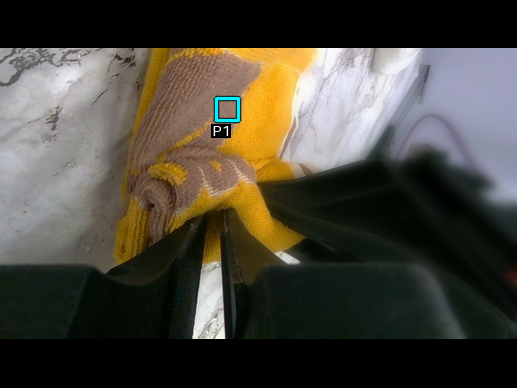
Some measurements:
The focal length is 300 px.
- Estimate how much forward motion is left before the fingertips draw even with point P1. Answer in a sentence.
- In the gripper's forward direction, the gap from the tips to point P1 measures 3.5cm.
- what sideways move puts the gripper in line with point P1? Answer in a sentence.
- Measured sideways from the fingers, the position of point P1 is 0.8cm right.
